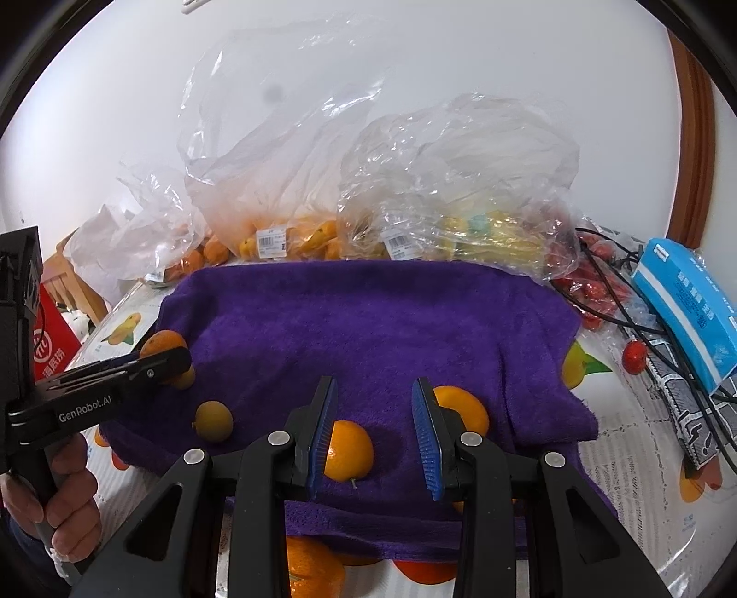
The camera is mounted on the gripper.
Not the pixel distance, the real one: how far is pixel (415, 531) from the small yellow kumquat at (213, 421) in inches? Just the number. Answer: 5.2
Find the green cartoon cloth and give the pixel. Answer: no green cartoon cloth visible
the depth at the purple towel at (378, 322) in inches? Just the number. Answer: 9.3
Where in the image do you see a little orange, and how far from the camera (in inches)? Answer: (348, 451), 5.0 inches
